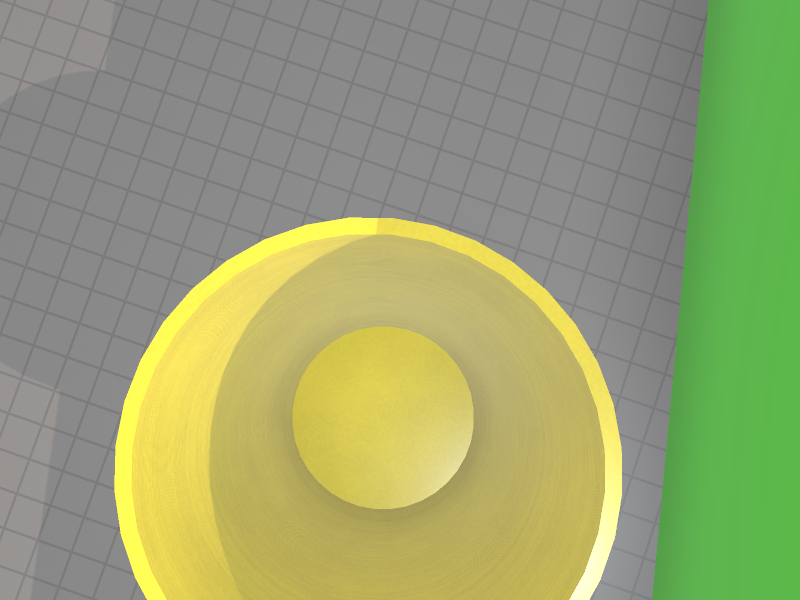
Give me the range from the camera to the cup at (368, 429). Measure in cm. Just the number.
25
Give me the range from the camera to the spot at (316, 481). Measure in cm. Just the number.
25
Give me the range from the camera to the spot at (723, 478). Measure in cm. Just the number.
21
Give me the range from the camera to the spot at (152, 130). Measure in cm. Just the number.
26
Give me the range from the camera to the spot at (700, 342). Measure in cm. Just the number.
24
